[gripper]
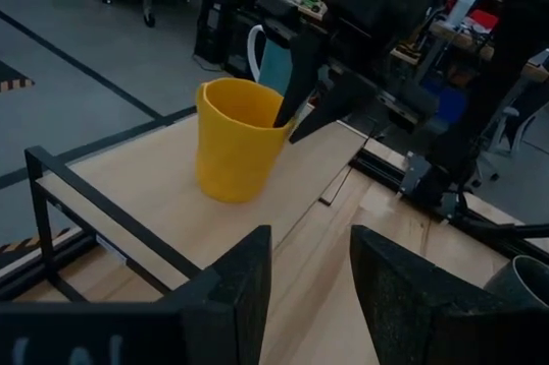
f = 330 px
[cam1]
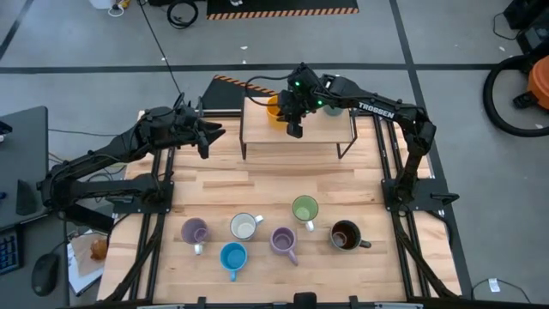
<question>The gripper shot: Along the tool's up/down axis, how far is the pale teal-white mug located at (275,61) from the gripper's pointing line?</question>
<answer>0.062 m up</answer>
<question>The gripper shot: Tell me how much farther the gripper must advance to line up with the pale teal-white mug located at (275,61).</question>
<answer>approximately 0.388 m</answer>
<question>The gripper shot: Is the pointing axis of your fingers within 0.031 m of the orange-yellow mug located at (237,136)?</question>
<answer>no</answer>
